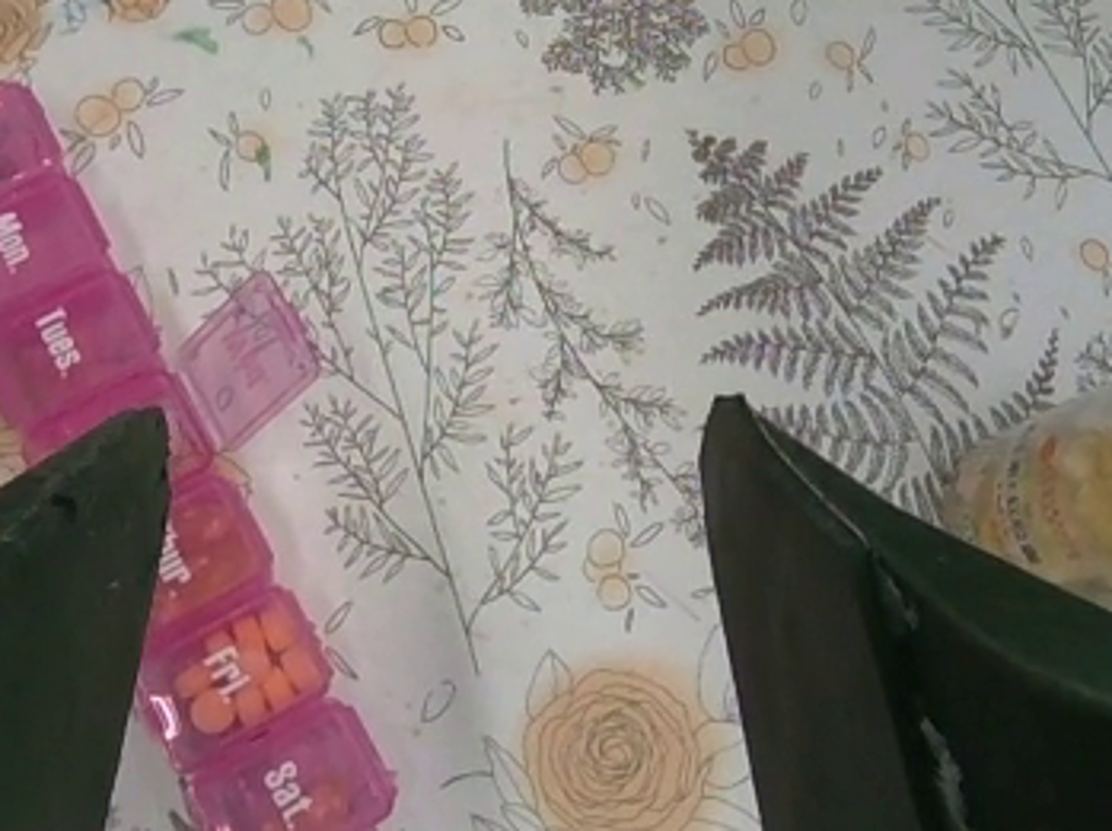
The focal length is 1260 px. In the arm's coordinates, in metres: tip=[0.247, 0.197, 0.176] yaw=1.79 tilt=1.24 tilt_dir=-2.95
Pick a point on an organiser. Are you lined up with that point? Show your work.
Organiser: pixel (278, 765)
Spot straight below the gripper: (393, 603)
Error right in the picture ≈ -0.025 m
Error up in the picture ≈ -0.038 m
Picture right, in the arm's axes = (cos(yaw), sin(yaw)) = (cos(1.79), sin(1.79)) = (-0.217, 0.976)
Picture up, in the arm's axes = (-sin(yaw), cos(yaw)) = (-0.976, -0.217)
Move = error right × picture right + error up × picture up = -0.025 × (-0.217, 0.976) + (-0.038) × (-0.976, -0.217) = (0.043, -0.016) m
New position = tip + move = (0.247, 0.197) + (0.043, -0.016) = (0.290, 0.181) m
Distance to move = √(0.043² + (-0.016)²) = 0.046 m
Lined up (within 0.02 m)? 0.046 ≥ 0.02, so no
